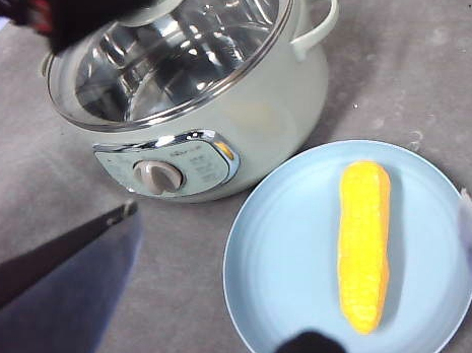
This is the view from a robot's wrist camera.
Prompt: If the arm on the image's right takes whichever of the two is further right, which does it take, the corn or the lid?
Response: The corn.

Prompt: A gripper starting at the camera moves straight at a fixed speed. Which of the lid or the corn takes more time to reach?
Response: The lid.

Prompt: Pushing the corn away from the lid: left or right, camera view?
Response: Right.

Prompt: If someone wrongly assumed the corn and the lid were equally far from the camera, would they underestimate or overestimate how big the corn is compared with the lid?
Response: Overestimate.

